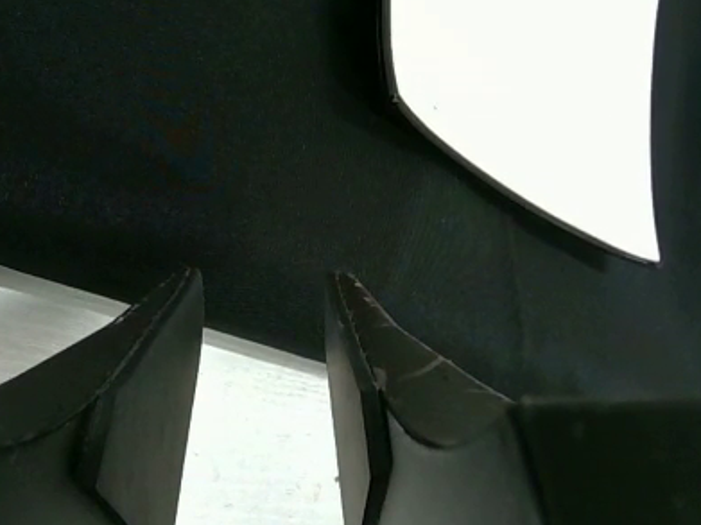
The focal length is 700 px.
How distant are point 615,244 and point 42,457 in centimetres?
30.1

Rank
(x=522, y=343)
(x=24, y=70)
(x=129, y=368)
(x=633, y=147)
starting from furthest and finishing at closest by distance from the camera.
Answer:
1. (x=633, y=147)
2. (x=522, y=343)
3. (x=24, y=70)
4. (x=129, y=368)

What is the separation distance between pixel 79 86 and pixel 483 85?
0.150 meters

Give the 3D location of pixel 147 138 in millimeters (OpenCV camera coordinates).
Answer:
(-47, -29, 159)

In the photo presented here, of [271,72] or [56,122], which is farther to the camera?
[271,72]

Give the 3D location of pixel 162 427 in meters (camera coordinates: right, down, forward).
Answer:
(-0.029, 0.026, 0.109)

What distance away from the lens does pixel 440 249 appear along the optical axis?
0.779 ft

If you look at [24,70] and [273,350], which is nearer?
[24,70]

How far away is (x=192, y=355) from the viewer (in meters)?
0.143

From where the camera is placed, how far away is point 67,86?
14.6 centimetres

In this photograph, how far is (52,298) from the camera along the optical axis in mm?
159

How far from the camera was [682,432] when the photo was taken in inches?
1.39

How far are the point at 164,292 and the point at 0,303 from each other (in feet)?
0.159

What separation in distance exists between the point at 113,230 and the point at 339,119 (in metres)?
0.077

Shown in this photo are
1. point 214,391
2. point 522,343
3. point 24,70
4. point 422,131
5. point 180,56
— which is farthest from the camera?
point 522,343

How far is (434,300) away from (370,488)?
153 mm

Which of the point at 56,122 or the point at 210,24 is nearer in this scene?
the point at 56,122

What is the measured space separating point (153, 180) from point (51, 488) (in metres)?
0.110

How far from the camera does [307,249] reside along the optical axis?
0.640ft

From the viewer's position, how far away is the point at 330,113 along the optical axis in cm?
20.1

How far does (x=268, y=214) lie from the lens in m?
0.185

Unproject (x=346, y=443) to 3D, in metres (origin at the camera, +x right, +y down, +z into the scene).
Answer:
(-0.001, 0.029, 0.115)

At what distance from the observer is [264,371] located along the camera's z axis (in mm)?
203
